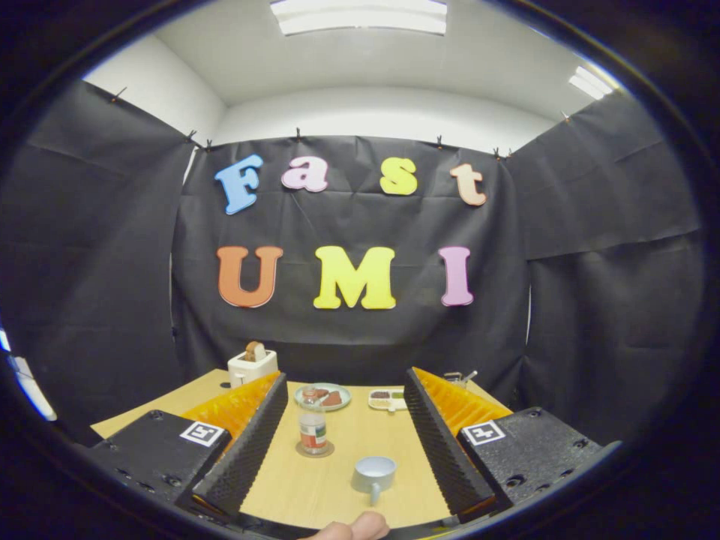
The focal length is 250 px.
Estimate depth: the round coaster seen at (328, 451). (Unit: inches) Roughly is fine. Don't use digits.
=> Seventeen inches
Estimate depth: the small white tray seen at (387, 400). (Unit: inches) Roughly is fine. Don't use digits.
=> Twenty-nine inches
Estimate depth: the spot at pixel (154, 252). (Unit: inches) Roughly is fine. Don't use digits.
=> Thirty-three inches
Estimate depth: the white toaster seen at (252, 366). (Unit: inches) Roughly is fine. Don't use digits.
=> Twenty-seven inches
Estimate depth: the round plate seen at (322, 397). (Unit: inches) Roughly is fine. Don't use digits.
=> Twenty-nine inches
